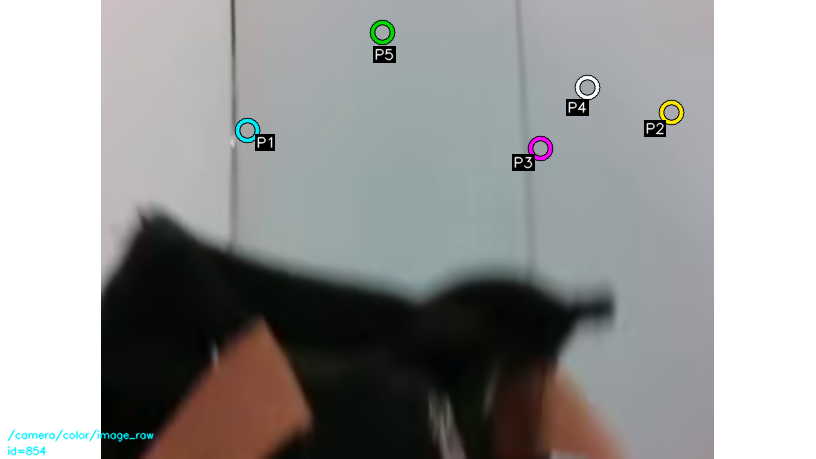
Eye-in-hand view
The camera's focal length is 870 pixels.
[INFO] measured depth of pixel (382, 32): 791 mm
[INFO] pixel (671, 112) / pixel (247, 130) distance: 417 mm
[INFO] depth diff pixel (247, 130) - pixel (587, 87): 193 mm
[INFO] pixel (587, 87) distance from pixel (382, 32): 213 mm
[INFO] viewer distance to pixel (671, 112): 626 mm
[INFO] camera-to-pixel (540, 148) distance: 686 mm
